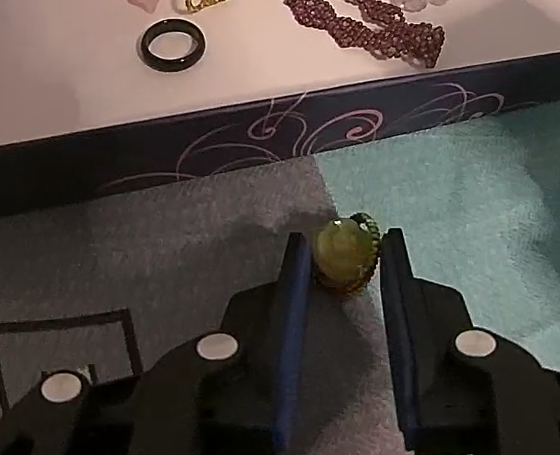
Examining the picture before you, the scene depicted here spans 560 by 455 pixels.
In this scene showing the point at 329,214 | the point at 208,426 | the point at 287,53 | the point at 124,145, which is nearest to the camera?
the point at 208,426

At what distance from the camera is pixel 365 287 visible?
0.137m

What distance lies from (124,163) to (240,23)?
77 millimetres

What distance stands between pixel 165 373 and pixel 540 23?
20.9cm

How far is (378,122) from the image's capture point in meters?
0.147

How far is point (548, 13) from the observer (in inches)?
7.85

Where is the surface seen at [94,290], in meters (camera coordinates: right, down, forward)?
(-0.049, 0.018, 0.129)

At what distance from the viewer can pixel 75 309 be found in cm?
12.6

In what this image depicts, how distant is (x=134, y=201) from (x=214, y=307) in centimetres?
3.7

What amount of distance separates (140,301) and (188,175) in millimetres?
38

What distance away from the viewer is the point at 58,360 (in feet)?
0.393

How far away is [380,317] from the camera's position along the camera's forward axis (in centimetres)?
13.5

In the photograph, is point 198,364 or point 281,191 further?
point 281,191

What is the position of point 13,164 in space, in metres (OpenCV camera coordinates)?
(-0.066, -0.012, 0.115)

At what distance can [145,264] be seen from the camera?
0.441ft

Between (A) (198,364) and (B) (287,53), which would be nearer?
(A) (198,364)

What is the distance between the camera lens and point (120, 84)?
15.6 cm

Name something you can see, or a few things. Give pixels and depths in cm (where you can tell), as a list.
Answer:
- tray [138, 162]: 13.0 cm
- cloth [86, 271]: 13.1 cm
- green-stone ring [342, 255]
